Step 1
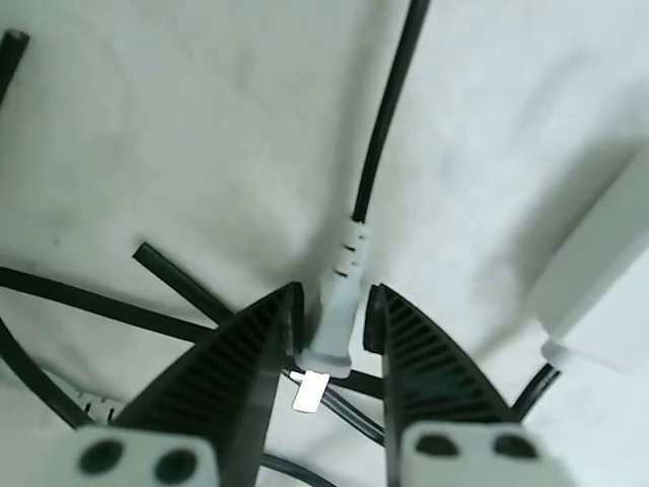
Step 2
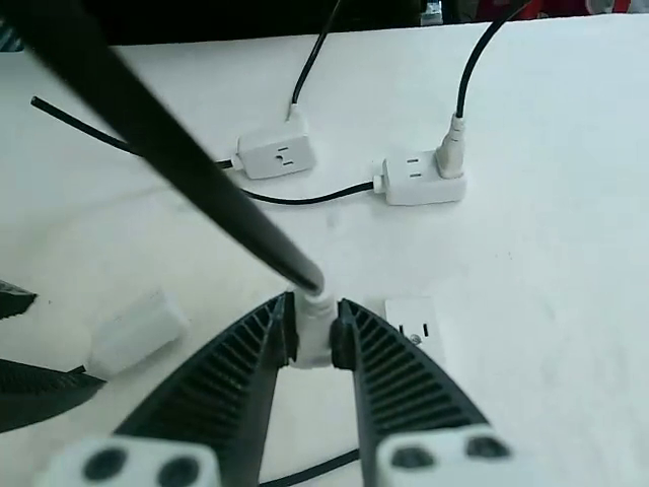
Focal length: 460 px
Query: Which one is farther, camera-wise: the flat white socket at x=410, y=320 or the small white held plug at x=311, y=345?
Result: the flat white socket
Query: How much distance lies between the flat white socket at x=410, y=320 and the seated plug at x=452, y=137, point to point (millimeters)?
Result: Estimated: 105 mm.
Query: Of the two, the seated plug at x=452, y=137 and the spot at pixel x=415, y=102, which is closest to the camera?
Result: Closer: the seated plug at x=452, y=137
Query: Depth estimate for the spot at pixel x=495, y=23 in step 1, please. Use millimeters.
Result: It's about 99 mm away.
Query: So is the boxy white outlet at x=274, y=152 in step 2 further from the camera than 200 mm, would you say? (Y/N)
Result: Y
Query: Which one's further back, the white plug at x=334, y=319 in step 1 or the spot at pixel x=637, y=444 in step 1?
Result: It's the spot at pixel x=637, y=444 in step 1.
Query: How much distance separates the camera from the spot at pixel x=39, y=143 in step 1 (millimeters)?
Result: Its depth is about 116 mm.
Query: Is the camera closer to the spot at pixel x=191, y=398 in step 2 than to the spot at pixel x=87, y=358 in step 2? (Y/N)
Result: Y
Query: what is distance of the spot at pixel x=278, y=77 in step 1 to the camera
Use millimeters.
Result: 107 mm from the camera.
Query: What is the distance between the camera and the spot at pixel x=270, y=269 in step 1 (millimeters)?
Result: 129 mm.
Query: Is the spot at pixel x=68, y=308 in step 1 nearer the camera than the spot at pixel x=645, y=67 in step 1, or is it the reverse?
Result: That's the spot at pixel x=645, y=67 in step 1.
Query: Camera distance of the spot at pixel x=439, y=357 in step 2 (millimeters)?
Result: Looks like 226 mm.
